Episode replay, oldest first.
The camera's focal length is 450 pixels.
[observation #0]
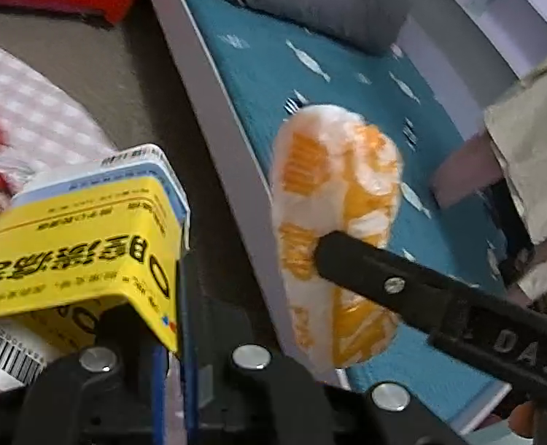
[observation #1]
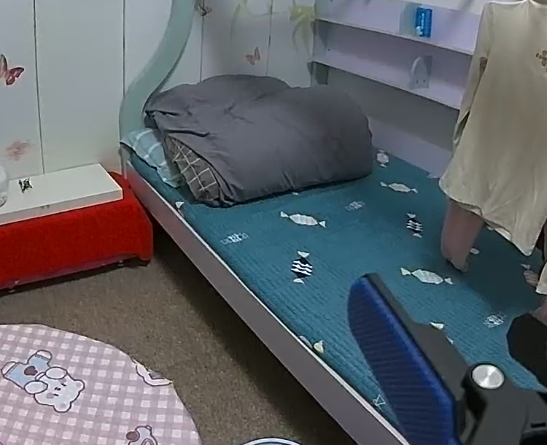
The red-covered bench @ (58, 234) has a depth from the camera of 163 cm.
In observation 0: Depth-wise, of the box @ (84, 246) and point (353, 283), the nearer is the box @ (84, 246).
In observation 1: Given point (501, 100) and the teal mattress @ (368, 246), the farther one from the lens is the teal mattress @ (368, 246).
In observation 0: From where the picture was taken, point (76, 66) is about 132 cm away.
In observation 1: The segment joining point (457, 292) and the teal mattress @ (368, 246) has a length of 36 cm.
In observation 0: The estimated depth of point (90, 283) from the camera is 8 cm.
